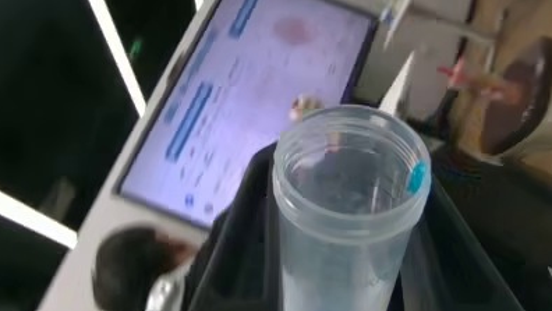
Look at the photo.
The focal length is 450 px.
Question: Camera-to-point at [91, 184] range?
(A) 10 ft
(B) 17 ft
Answer: B

Question: Camera-to-point at [73, 42] range?
(A) 14 ft
(B) 24 ft
Answer: A

Question: Camera-to-point at [471, 113] range?
(A) 3 ft
(B) 10 ft
(C) 4 ft
(D) 6 ft
Answer: B

Question: Camera-to-point at [134, 154] range?
(A) 21 ft
(B) 9 ft
Answer: B

Question: Camera-to-point at [488, 122] range?
(A) 4 ft
(B) 8 ft
Answer: A

Question: Camera-to-point at [11, 232] range?
(A) 27 ft
(B) 15 ft
(C) 50 ft
(D) 8 ft
Answer: B

